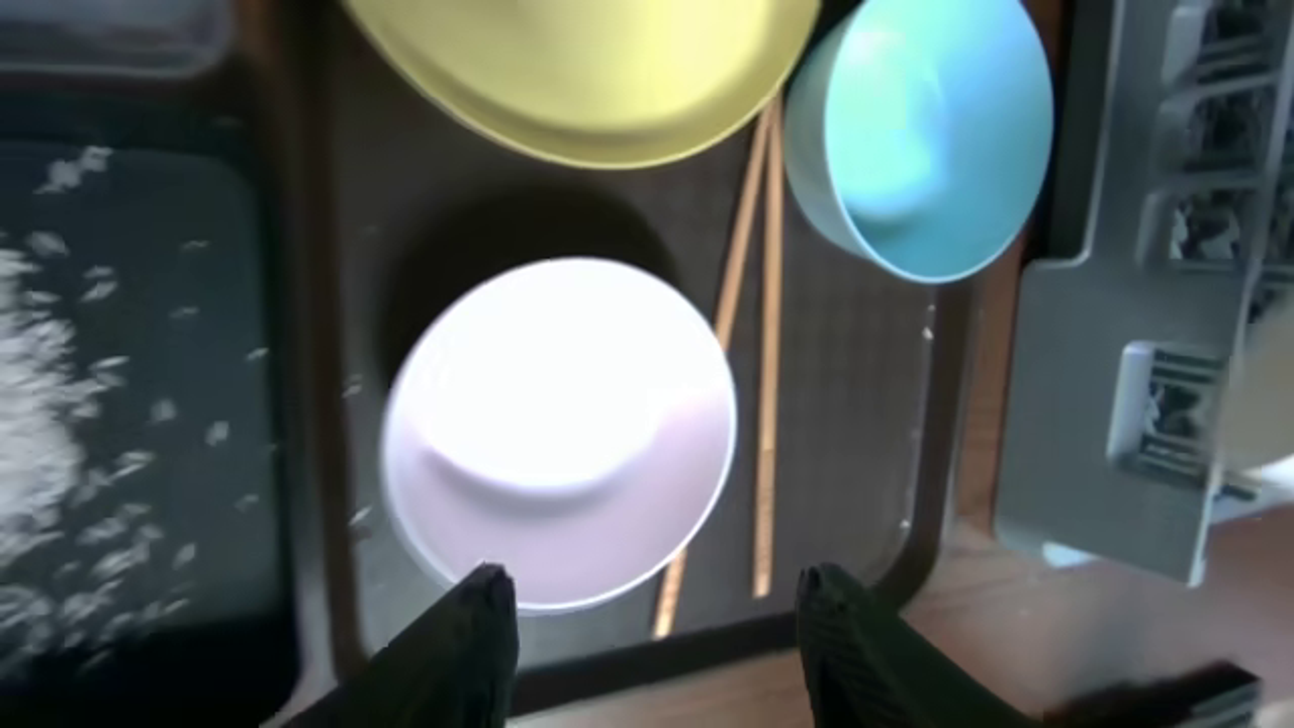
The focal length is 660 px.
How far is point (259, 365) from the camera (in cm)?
21.7
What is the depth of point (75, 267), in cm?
19.3
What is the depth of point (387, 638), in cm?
25.1
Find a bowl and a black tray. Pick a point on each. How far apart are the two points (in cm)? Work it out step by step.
Bowl: pixel (918, 102), depth ≈ 30.0 cm
Black tray: pixel (451, 209), depth ≈ 23.2 cm
Gap across the image ≈ 20.4 cm
Depth gap = 30.0 − 23.2 = 6.8 cm
Distance = √(gap across the image² + depth gap²) = √(20.4² + 6.8²) = 21.5 cm
